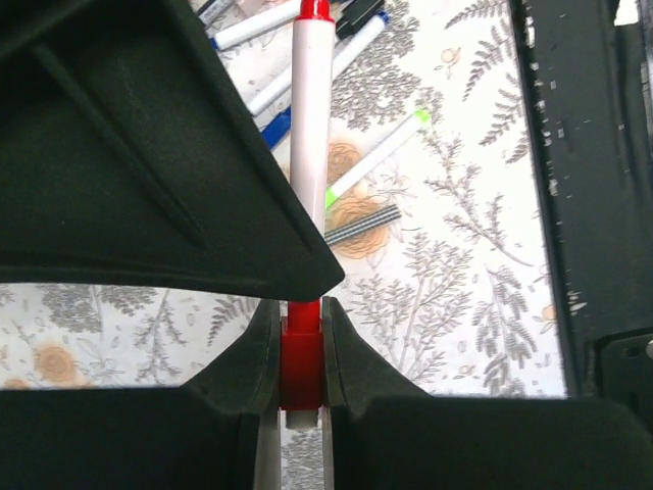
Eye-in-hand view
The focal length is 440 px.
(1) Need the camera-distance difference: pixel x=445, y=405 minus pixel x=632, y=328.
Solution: -0.252 m, approximately.
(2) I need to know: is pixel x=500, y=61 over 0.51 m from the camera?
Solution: no
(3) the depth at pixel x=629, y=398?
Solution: Pixel x=629, y=398 sits about 0.286 m away.
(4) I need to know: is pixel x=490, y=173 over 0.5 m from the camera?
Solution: no
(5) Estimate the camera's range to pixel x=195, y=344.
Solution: The depth is 0.302 m.
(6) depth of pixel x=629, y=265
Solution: Estimated at 0.278 m.
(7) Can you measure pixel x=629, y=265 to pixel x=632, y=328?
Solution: 0.042 m or so.
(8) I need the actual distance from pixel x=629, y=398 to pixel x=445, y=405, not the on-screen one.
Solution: Somewhere around 0.325 m.
